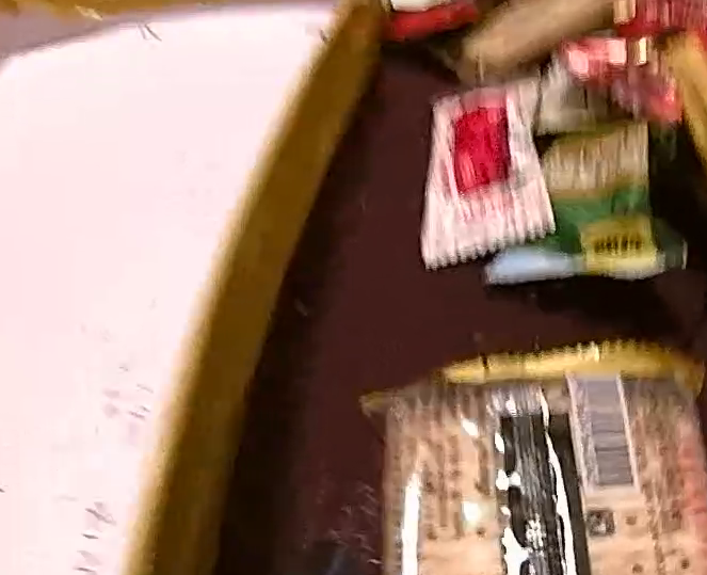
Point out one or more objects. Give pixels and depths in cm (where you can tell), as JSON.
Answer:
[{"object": "green packet", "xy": [609, 208], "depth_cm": 15.0}, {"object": "open cardboard box", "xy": [269, 240], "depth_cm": 15.7}, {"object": "clear cracker packet", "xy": [546, 558]}]

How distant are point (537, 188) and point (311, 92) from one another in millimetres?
66

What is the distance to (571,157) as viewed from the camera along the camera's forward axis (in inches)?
6.44

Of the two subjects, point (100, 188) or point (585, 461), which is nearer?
point (585, 461)

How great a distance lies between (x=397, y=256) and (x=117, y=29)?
215 millimetres

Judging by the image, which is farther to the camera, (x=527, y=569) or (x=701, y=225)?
(x=701, y=225)

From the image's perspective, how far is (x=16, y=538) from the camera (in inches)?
5.51

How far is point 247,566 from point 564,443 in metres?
0.07

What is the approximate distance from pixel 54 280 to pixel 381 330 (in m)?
0.11

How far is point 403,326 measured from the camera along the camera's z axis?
0.527ft

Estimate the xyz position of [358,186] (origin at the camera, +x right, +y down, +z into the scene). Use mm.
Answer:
(1, -30, 195)

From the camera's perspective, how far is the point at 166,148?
0.22 m

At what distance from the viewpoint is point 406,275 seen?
0.17 metres

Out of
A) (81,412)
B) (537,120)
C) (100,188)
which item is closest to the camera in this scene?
(81,412)

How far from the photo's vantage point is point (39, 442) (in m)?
0.15

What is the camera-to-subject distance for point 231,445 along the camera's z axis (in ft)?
0.46

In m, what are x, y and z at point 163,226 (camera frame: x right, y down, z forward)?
(-0.059, -0.019, 0.195)

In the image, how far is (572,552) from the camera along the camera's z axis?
0.11 m
